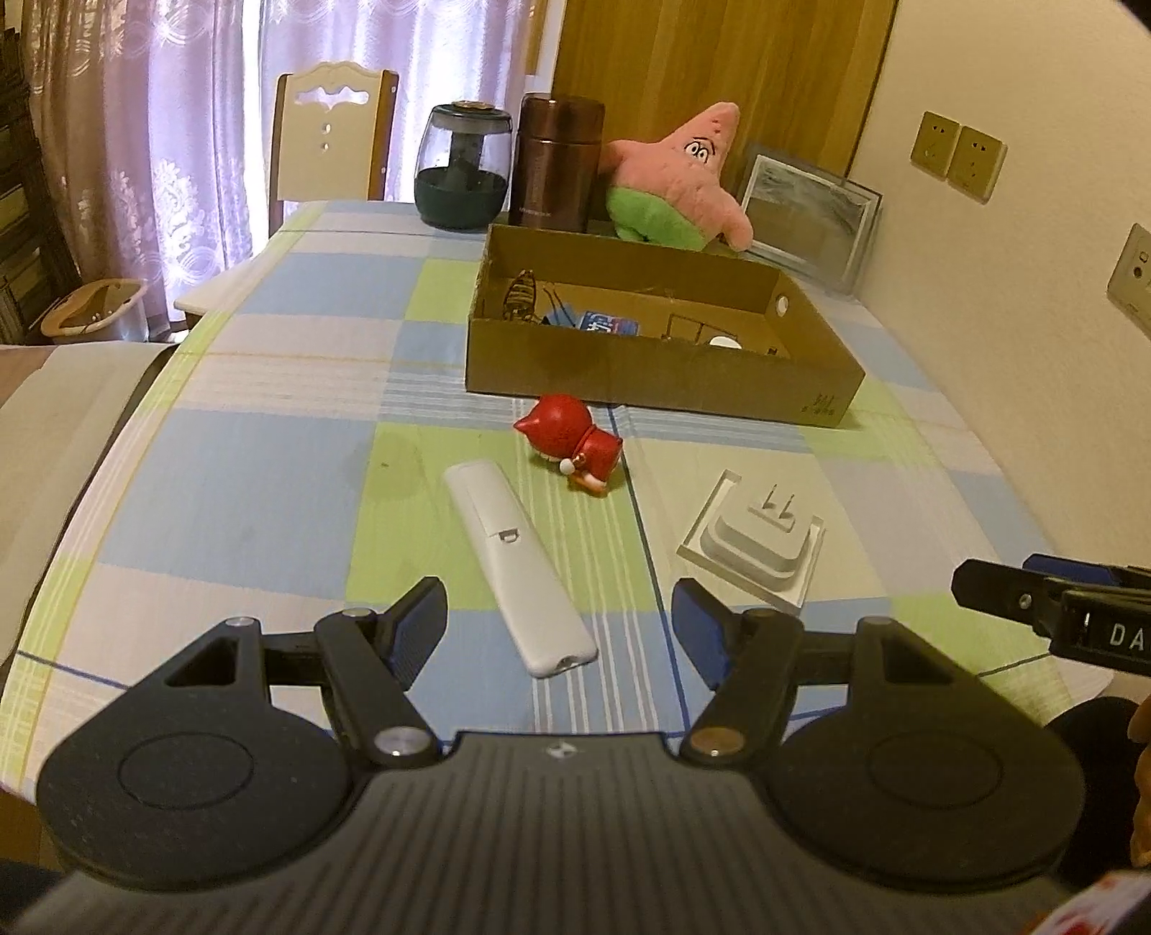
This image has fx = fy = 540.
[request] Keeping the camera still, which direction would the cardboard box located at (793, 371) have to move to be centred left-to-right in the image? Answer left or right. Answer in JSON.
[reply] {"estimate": "left"}
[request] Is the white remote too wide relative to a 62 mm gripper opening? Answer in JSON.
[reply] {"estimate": false}
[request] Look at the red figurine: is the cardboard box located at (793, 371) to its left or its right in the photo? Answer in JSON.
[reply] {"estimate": "right"}
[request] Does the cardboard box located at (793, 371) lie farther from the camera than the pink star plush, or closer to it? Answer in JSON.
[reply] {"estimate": "closer"}
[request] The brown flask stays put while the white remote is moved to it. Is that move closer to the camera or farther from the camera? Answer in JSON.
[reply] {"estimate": "farther"}
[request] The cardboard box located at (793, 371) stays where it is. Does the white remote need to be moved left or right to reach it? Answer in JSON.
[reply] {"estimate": "right"}
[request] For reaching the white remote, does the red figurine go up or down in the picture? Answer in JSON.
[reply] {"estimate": "down"}
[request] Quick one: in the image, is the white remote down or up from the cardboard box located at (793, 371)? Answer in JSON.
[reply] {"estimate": "down"}
